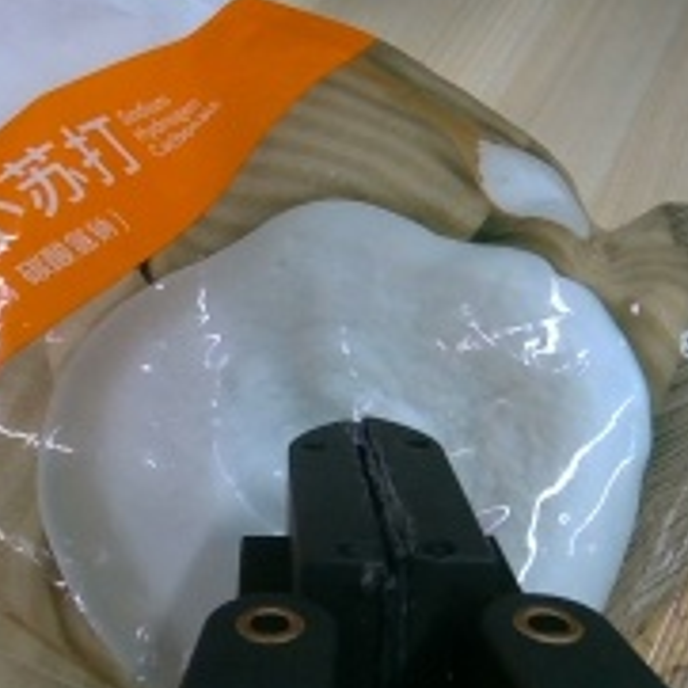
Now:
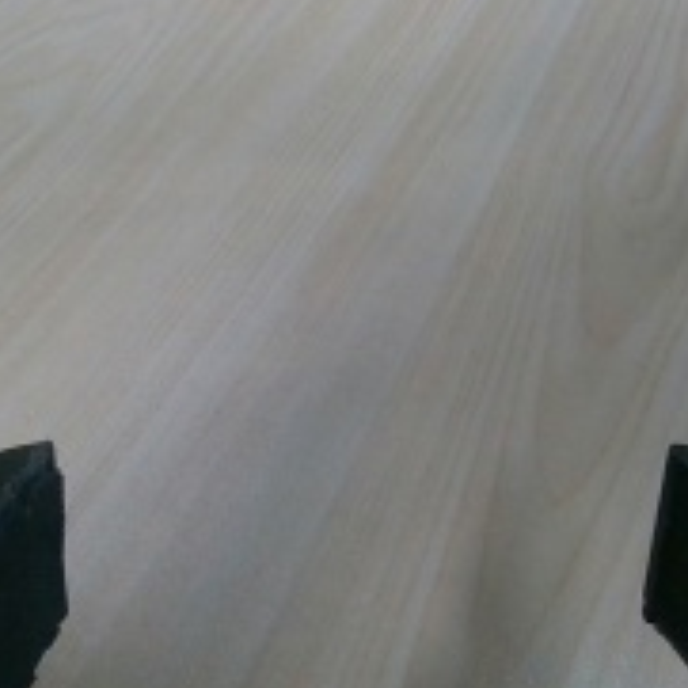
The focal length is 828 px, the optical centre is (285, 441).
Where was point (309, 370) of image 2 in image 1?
hidden
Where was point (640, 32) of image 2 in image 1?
out of view
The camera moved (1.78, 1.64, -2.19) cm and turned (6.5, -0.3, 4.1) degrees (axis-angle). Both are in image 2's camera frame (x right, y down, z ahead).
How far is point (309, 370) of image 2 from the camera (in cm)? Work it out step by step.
Same point in image 1: hidden, so can't triangulate
Depth by eye ~ 17.8 cm
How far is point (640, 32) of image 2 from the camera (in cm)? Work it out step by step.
Same point in image 1: out of view, so can't triangulate
Depth by eye ~ 25.3 cm
